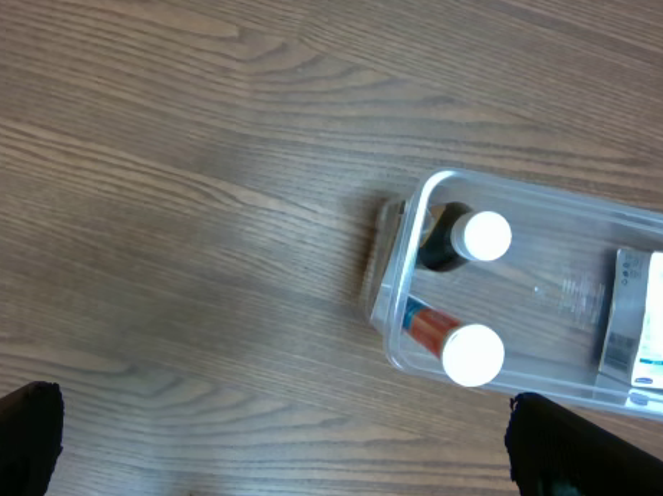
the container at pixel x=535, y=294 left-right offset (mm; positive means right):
+216
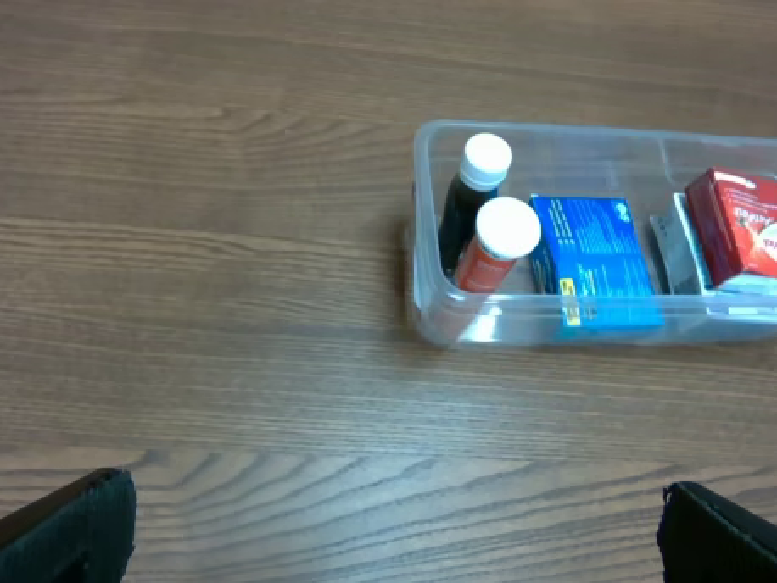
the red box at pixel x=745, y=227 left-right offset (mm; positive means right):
+245
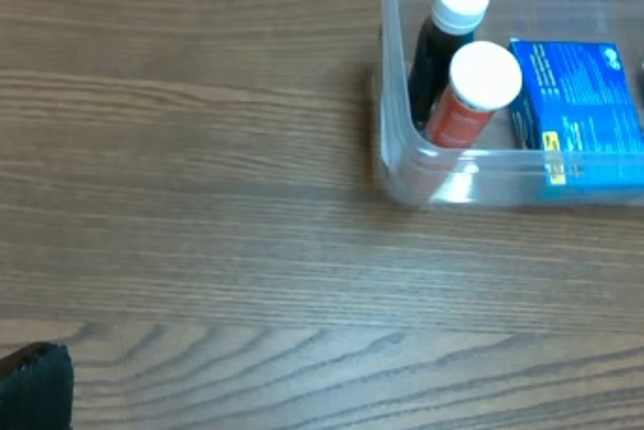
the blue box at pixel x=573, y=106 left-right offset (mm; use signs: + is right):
+141
